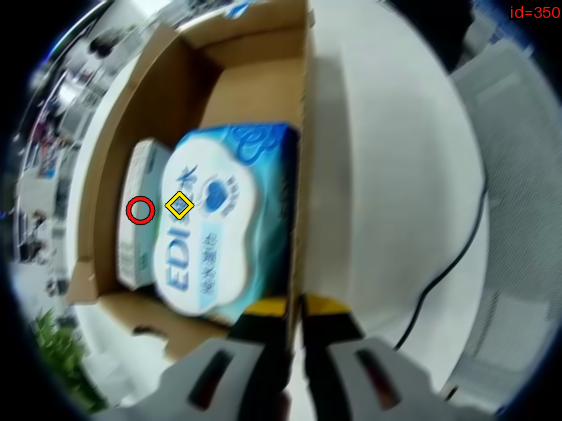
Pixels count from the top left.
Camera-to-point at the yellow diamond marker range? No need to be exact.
Around 9 centimeters.
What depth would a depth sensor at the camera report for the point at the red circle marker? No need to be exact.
Around 10 centimeters.
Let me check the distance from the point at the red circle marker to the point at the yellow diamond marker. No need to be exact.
Around 5 centimeters.
